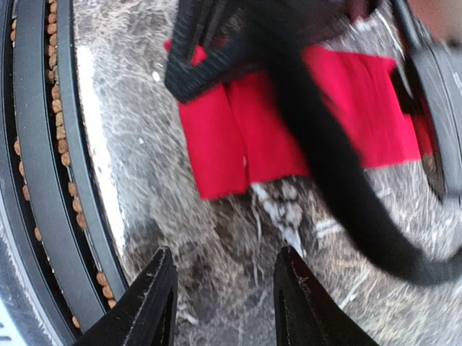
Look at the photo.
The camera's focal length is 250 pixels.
Which side should I shove the black bar @ (60, 230) from, right or left, so it slides out of the frame across the more distant side edge?
A) right B) left
=> B
Which side edge of the image is the black bar @ (60, 230) not close to, right or left?
A) left B) right
=> B
